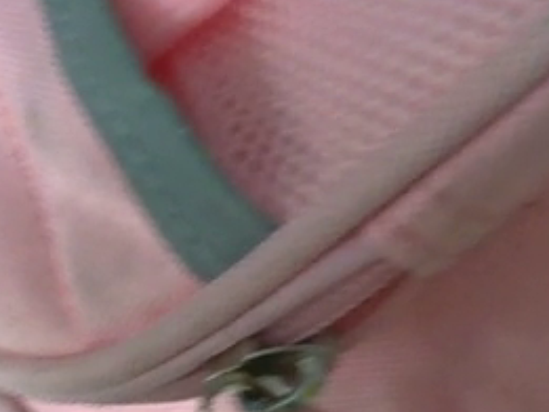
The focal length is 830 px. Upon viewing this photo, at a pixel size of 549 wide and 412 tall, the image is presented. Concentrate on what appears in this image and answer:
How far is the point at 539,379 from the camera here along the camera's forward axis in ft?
0.36

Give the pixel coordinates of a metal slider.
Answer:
[257, 396]

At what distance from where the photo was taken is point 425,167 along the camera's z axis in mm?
96

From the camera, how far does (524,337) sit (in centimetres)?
11.0

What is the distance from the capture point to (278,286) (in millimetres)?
104
